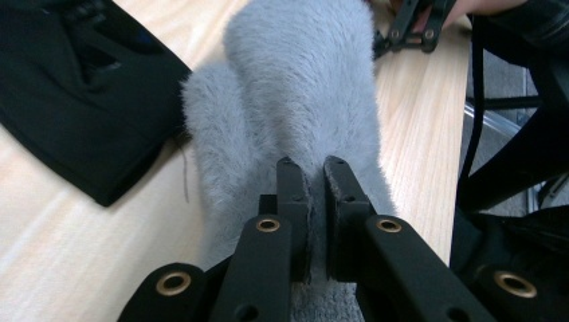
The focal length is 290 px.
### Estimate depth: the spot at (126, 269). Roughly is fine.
approximately 6 inches

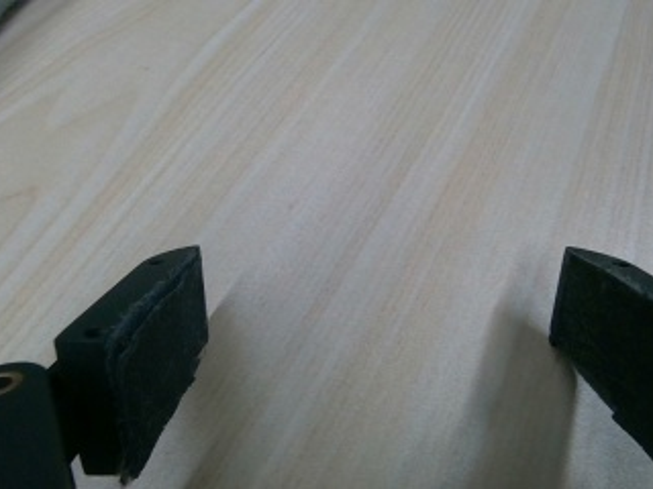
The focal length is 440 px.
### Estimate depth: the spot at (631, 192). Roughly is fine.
approximately 5 inches

